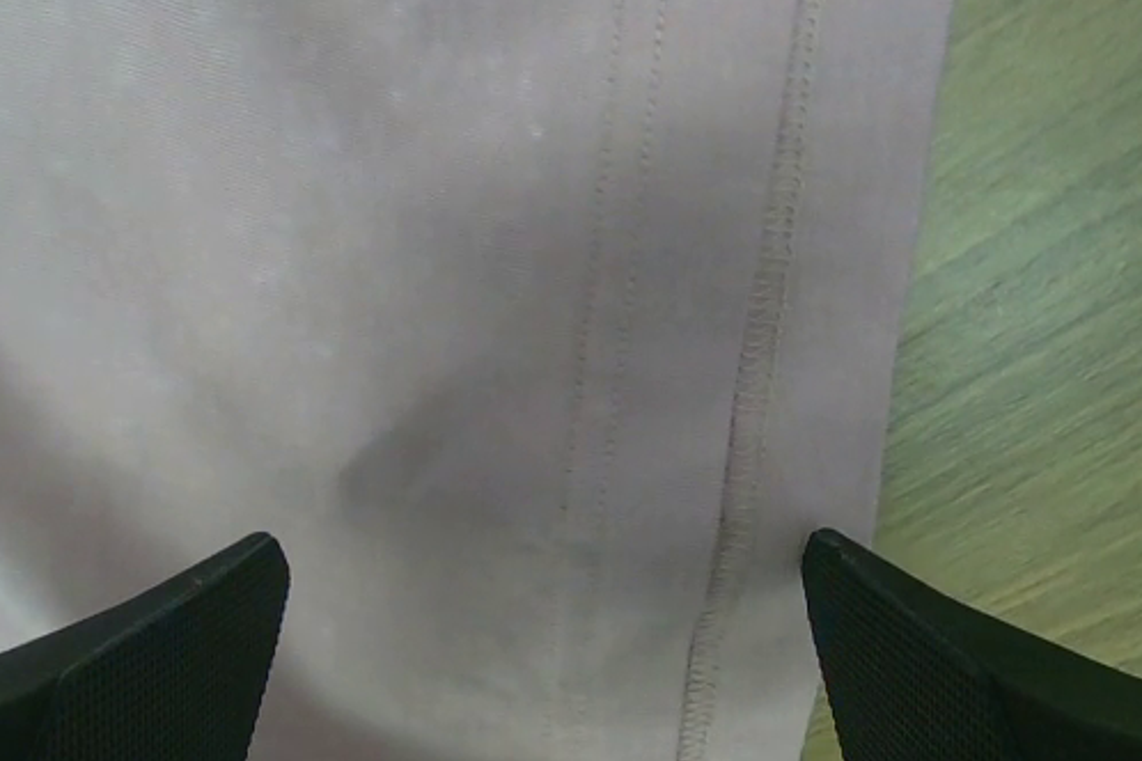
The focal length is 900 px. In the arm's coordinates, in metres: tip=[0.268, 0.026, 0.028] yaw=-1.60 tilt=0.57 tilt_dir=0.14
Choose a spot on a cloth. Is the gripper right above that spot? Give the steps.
Cloth: at (439, 234)
Spot straight below the gripper: (549, 520)
Offset right in the image ≈ -0.017 m
Offset up in the image ≈ 0.051 m
Image right, in the arm's axes = (cos(yaw), sin(yaw)) = (cos(-1.60), sin(-1.60)) = (-0.029, -1.000)
Image up, in the arm's axes = (-sin(yaw), cos(yaw)) = (1.000, -0.029)
Move = offset right · image right + offset up · image up = -0.017 · (-0.029, -1.000) + 0.051 · (1.000, -0.029) = (0.051, 0.016) m
New position = tip + move = (0.268, 0.026) + (0.051, 0.016) = (0.319, 0.042) m
Length of the move = √(0.051² + 0.016²) = 0.053 m
Lined up (within 0.02 m)? 0.053 ≥ 0.02, so no
